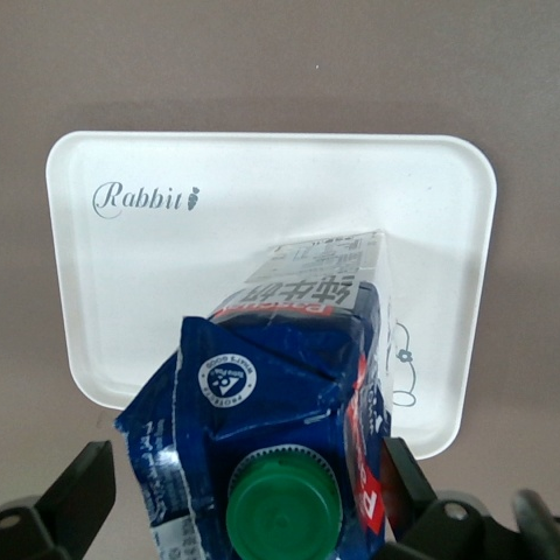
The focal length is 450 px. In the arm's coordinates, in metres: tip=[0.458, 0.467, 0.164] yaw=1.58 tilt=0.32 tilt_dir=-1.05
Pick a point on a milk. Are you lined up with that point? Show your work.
Milk: at (285, 351)
Where the gripper would land: (247, 446)
Offset right in the picture ≈ 0.017 m
Offset up in the picture ≈ 0.043 m
Picture right, in the arm's axes = (cos(yaw), sin(yaw)) = (cos(1.58), sin(1.58)) = (-0.009, 1.000)
Picture up, in the arm's axes = (-sin(yaw), cos(yaw)) = (-1.000, -0.009)
Move = offset right × picture right + offset up × picture up = 0.017 × (-0.009, 1.000) + 0.043 × (-1.000, -0.009) = (-0.043, 0.017) m
Target = tip + move = (0.458, 0.467) + (-0.043, 0.017) = (0.415, 0.484) m
Distance to move = √((-0.043)² + 0.017²) = 0.046 m
Lined up (within 0.02 m)? 0.046 ≥ 0.02, so no
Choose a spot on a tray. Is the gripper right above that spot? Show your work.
Tray: at (135, 281)
Where the gripper would land: (247, 446)
Offset right in the picture ≈ -0.145 m
Offset up in the picture ≈ 0.010 m
Picture right, in the arm's axes = (cos(yaw), sin(yaw)) = (cos(1.58), sin(1.58)) = (-0.009, 1.000)
Picture up, in the arm's axes = (-sin(yaw), cos(yaw)) = (-1.000, -0.009)
Move = offset right × picture right + offset up × picture up = -0.145 × (-0.009, 1.000) + 0.010 × (-1.000, -0.009) = (-0.009, -0.145) m
Target = tip + move = (0.458, 0.467) + (-0.009, -0.145) = (0.449, 0.322) m
Distance to move = √((-0.009)² + (-0.145)²) = 0.145 m
Lined up (within 0.02 m)? 0.145 ≥ 0.02, so no
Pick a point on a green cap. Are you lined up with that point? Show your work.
Green cap: at (282, 509)
Where the gripper would land: (247, 446)
Offset right in the picture ≈ 0.024 m
Offset up in the picture ≈ 0.011 m (measured in the arm's xy plane; from this camera angle, the point appears below the landing spot)
Picture right, in the arm's axes = (cos(yaw), sin(yaw)) = (cos(1.58), sin(1.58)) = (-0.009, 1.000)
Picture up, in the arm's axes = (-sin(yaw), cos(yaw)) = (-1.000, -0.009)
Move = offset right × picture right + offset up × picture up = 0.024 × (-0.009, 1.000) + 0.011 × (-1.000, -0.009) = (-0.011, 0.024) m
Target = tip + move = (0.458, 0.467) + (-0.011, 0.024) = (0.447, 0.491) m
Distance to move = √((-0.011)² + 0.024²) = 0.026 m
Lined up (within 0.02 m)? 0.026 ≥ 0.02, so no
